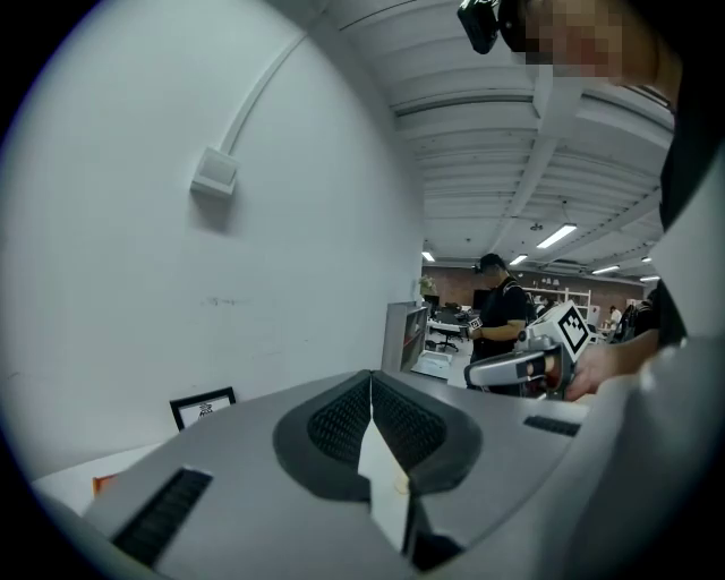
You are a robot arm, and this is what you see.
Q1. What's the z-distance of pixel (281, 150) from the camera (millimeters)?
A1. 381 mm

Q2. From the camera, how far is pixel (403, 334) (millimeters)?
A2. 1075 mm

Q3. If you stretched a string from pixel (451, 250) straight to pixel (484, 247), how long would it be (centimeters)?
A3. 86.9 cm

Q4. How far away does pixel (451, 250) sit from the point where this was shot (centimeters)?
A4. 433.3 cm

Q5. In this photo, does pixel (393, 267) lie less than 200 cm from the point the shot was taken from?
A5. yes

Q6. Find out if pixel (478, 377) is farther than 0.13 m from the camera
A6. yes

